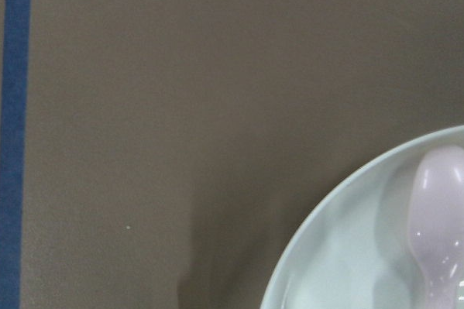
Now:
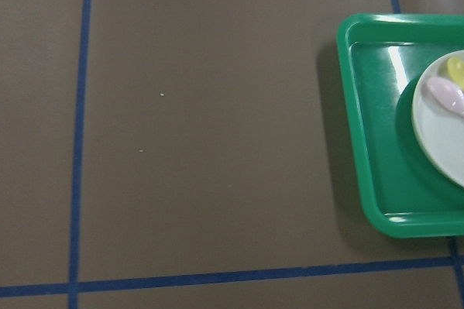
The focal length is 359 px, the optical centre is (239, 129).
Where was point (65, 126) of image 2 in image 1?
out of view
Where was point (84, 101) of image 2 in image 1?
out of view
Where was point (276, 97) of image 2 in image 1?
out of view
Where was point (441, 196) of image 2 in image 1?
out of view
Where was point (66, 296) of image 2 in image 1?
out of view
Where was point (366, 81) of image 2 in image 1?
out of view
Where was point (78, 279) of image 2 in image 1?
out of view
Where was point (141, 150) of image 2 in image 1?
out of view
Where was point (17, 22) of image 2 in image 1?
out of view
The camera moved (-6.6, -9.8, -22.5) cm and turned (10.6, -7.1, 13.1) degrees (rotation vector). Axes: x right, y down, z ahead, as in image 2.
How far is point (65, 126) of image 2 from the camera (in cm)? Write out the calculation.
Same point in image 1: out of view, so can't triangulate
Depth ≈ 42.2 cm
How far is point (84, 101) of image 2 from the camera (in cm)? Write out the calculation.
Same point in image 1: out of view, so can't triangulate
Depth ≈ 43.0 cm
